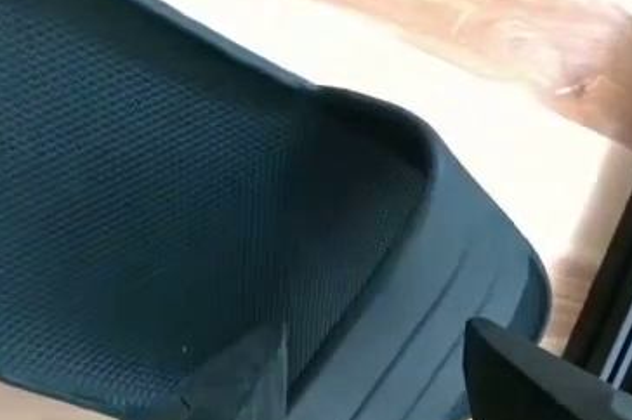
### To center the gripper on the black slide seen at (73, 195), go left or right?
Left

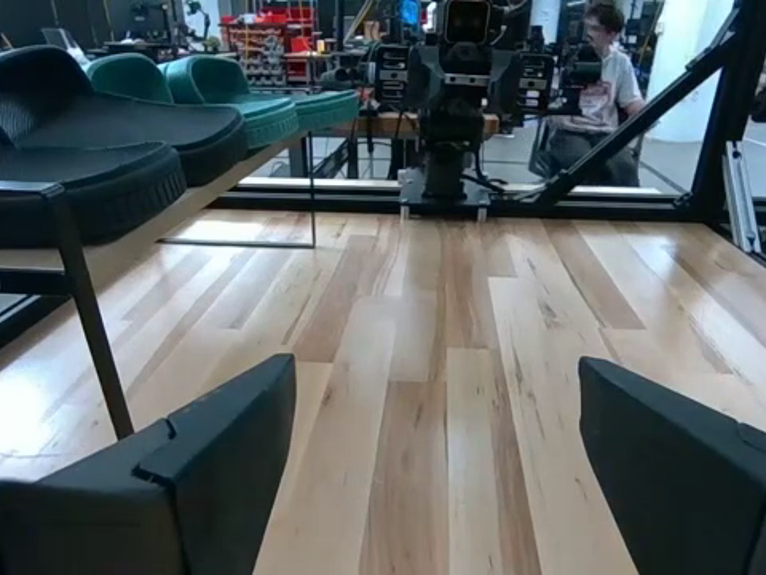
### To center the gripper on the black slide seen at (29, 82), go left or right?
Left

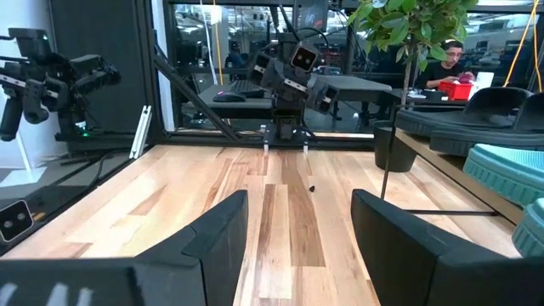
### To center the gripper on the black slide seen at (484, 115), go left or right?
Right

